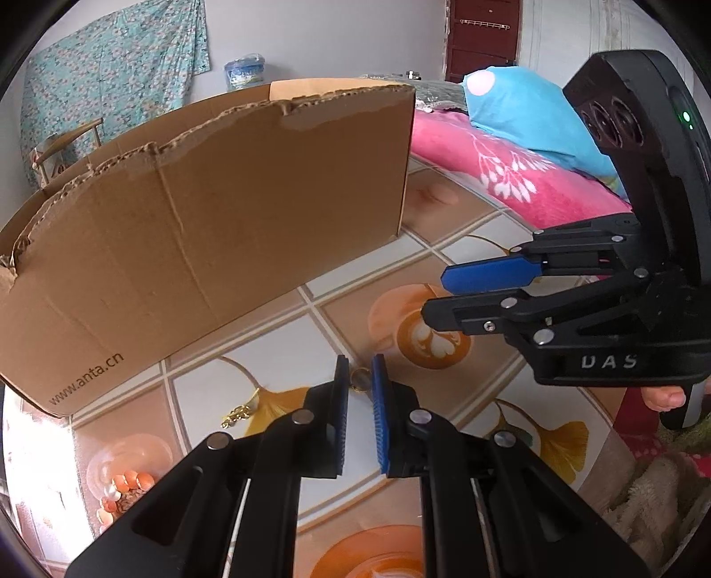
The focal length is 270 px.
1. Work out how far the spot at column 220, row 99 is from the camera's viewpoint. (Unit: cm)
20.3 cm or so.
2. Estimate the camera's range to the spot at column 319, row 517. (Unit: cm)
8.1 cm or so.
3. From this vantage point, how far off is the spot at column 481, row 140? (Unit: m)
The camera is 0.306 m from the spot at column 481, row 140.
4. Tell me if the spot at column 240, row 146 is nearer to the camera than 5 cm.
no
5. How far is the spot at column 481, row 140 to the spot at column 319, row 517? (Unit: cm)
Looks like 42.7 cm.
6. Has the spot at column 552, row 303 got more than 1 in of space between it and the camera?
yes
